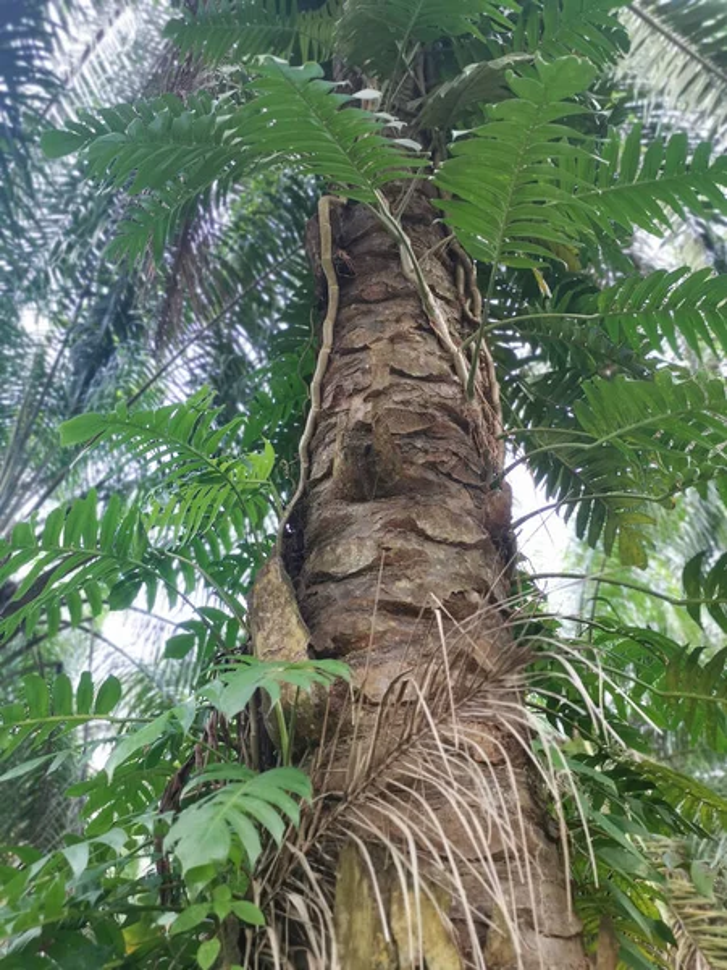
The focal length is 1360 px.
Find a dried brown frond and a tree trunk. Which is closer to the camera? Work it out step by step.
Dried brown frond: pixel (427, 822), depth ≈ 255.1 cm
Tree trunk: pixel (422, 639), depth ≈ 286.2 cm
Comparison: 255.1 < 286.2
Closer: dried brown frond
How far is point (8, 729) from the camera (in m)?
2.99
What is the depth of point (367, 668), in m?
2.78
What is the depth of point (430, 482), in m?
3.15
